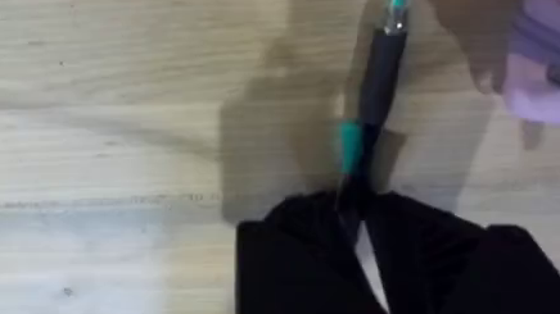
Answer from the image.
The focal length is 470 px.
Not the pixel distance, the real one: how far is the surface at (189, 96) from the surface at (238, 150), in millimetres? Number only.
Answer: 31
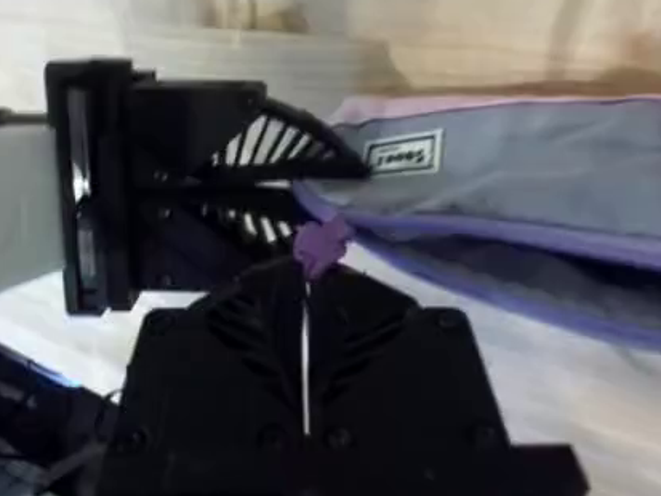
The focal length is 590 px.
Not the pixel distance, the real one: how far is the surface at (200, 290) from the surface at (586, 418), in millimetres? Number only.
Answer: 221
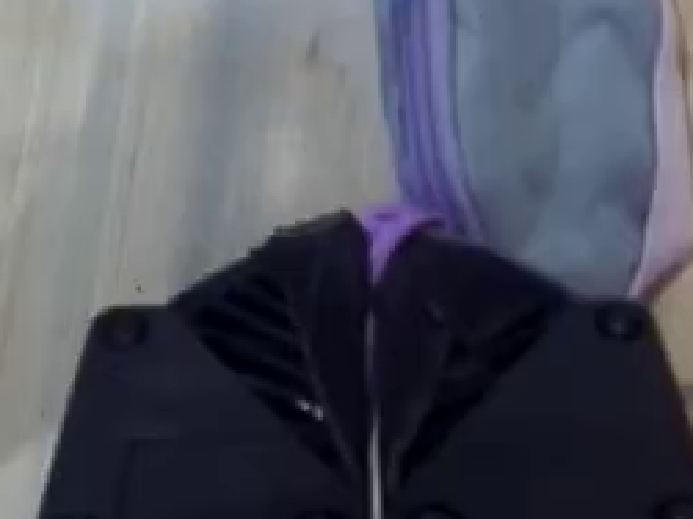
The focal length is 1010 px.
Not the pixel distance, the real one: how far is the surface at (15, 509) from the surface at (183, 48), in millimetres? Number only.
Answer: 170
